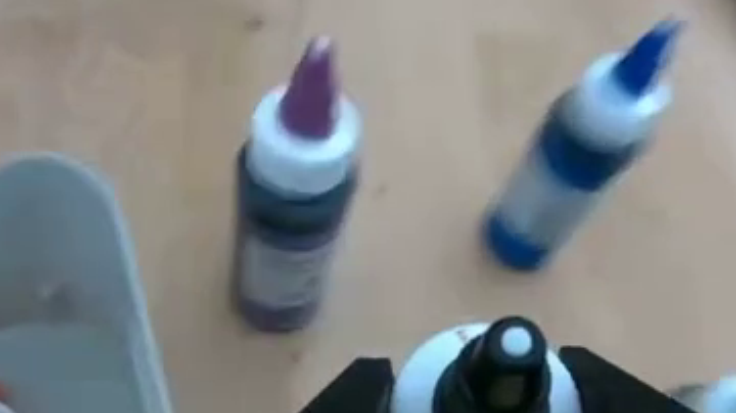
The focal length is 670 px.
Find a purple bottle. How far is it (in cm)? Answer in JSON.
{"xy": [291, 197], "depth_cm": 17.7}
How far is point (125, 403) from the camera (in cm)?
21.2
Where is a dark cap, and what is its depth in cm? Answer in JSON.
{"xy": [491, 411], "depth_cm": 7.6}
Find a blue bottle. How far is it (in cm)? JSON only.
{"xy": [573, 156], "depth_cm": 22.3}
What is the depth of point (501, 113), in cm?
32.1
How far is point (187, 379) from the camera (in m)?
0.22
